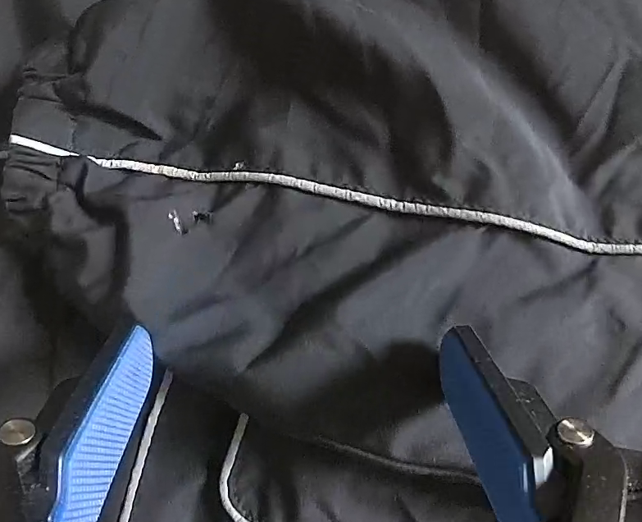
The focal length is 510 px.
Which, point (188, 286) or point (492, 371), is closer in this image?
point (492, 371)

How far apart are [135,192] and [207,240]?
26 mm

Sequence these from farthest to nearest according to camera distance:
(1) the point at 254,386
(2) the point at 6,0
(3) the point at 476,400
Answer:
1. (2) the point at 6,0
2. (1) the point at 254,386
3. (3) the point at 476,400

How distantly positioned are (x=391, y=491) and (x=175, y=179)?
117 millimetres

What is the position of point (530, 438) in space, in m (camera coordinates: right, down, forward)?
(0.036, 0.031, 0.077)

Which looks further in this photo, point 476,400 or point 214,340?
point 214,340

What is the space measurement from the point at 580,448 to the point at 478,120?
0.317ft

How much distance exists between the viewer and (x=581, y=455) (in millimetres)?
71

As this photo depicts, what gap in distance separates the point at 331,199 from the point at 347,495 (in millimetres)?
92

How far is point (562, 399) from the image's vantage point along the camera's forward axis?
125mm

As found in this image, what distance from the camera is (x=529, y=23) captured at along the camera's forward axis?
0.140 metres

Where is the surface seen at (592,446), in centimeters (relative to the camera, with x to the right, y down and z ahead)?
(4.6, 3.2, 7.3)

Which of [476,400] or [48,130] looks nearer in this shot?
[476,400]

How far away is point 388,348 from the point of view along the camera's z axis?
0.132 meters

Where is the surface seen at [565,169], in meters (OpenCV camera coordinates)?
(0.077, -0.027, 0.144)

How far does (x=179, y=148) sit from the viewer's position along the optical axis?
147 mm

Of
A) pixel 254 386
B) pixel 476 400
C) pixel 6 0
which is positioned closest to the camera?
pixel 476 400

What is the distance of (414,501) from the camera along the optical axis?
14.6cm

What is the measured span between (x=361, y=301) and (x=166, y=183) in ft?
0.217

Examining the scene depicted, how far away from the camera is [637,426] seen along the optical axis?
122 mm

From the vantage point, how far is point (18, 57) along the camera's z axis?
0.543ft

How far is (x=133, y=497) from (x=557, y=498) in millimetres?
131

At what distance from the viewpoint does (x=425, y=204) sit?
0.138 metres
